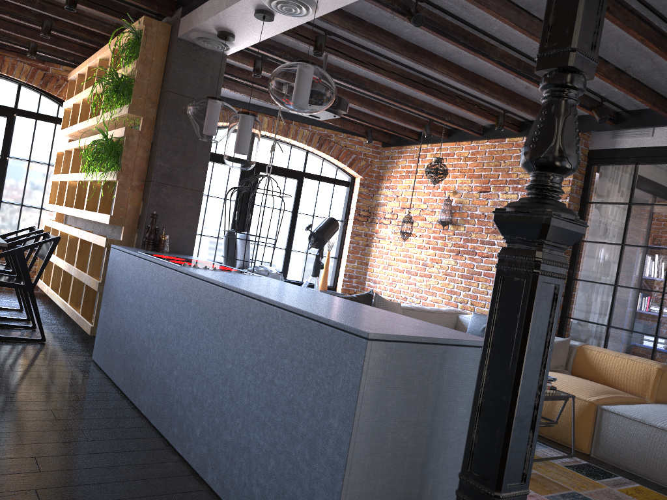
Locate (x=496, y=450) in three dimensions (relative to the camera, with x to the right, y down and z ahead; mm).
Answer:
(459, 553, 1624)

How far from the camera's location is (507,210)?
65.9 inches

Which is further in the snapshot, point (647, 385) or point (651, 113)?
point (651, 113)

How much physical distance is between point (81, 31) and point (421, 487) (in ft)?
17.2

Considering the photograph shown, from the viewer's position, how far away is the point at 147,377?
3.16 metres

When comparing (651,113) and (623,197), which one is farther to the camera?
(623,197)

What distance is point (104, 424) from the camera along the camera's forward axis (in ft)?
9.61

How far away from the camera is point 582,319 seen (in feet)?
17.8

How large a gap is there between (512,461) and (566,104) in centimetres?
103

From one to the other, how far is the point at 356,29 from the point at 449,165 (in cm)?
304

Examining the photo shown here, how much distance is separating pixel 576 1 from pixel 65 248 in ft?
17.7

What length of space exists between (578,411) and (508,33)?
8.60 feet

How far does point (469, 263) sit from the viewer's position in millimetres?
6380

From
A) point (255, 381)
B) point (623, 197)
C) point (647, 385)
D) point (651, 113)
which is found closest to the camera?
point (255, 381)

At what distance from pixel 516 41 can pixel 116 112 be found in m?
3.02

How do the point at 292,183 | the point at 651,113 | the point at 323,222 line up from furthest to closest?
the point at 292,183, the point at 323,222, the point at 651,113

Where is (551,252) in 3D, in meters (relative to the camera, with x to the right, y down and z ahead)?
(0.62, 0.00, 1.65)

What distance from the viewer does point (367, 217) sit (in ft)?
25.9

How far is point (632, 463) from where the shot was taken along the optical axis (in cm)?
363

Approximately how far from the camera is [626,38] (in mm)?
3706

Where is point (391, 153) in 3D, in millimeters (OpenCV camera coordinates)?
(772, -1345, 7733)

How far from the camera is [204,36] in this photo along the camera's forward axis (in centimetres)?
406
